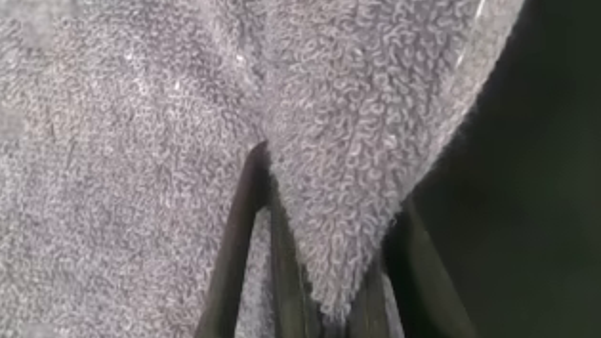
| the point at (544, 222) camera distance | 17.4 centimetres |
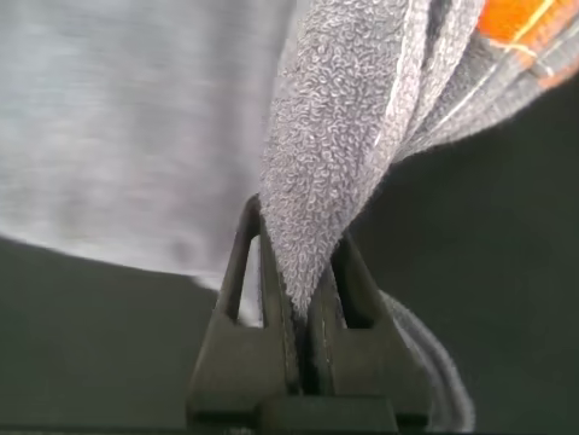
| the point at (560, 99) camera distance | 23.6 centimetres |
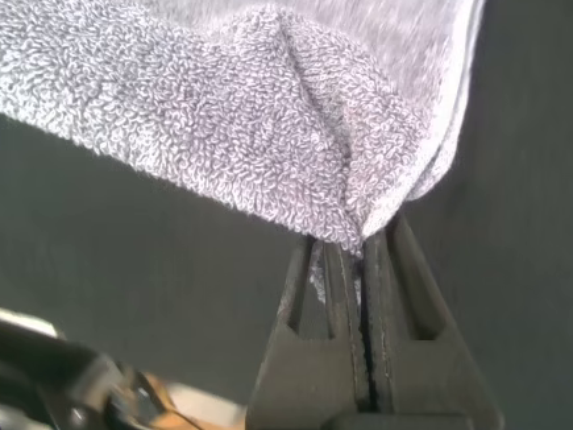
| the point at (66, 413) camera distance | 35.3 centimetres |
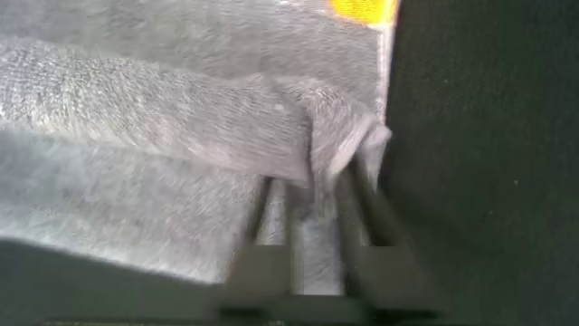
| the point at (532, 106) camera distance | 16.0 centimetres |
